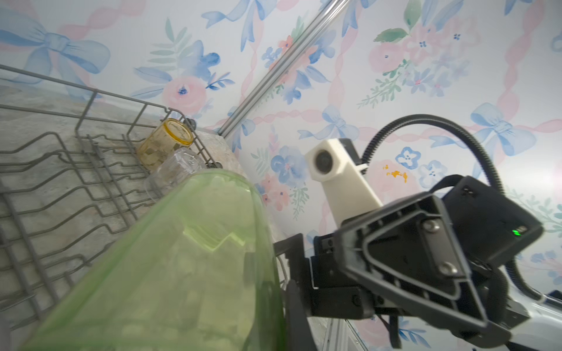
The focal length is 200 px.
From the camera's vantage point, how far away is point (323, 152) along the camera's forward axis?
18.4 centimetres

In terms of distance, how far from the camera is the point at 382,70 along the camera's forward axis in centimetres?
60.1

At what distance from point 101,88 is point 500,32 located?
0.950 m

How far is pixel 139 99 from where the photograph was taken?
0.493 meters

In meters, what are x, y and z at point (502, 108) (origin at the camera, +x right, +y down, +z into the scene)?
(0.570, -0.169, 0.494)

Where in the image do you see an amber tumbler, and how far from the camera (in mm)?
[167,143], 386 mm

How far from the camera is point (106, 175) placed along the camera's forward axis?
33.6cm

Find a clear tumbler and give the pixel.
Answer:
(176,170)

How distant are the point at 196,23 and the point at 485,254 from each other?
591mm

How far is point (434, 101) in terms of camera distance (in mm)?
552

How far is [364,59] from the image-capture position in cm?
61.9

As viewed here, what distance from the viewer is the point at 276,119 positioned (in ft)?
2.457

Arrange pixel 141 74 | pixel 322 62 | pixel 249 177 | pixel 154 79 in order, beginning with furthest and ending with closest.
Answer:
pixel 249 177 > pixel 322 62 > pixel 154 79 > pixel 141 74

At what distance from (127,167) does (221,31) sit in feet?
1.228

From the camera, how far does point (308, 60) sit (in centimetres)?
68.9

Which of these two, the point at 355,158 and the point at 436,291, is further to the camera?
the point at 355,158

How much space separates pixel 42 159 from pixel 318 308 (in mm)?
403

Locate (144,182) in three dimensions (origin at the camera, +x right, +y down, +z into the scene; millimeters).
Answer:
(-260, 3, 387)

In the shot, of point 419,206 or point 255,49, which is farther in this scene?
point 255,49
